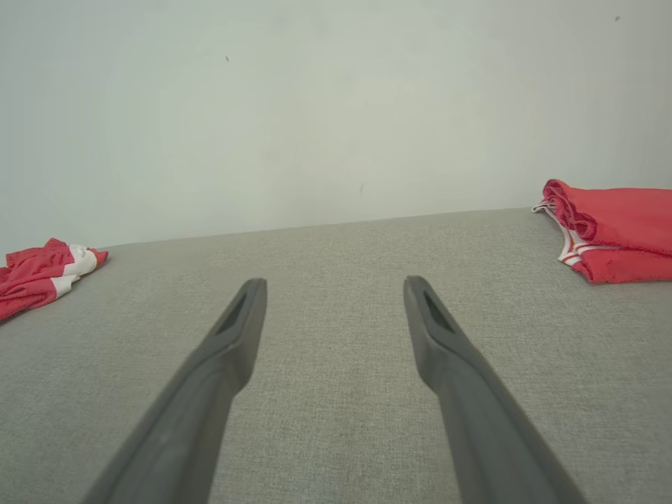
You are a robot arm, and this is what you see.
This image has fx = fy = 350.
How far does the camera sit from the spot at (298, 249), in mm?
About 424 millimetres

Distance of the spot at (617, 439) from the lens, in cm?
About 16.5 centimetres

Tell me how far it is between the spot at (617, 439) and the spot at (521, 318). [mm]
About 98 millimetres

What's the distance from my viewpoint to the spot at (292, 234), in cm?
About 47.8 centimetres

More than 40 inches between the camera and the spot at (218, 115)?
No

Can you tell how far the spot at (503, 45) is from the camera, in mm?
About 491 millimetres

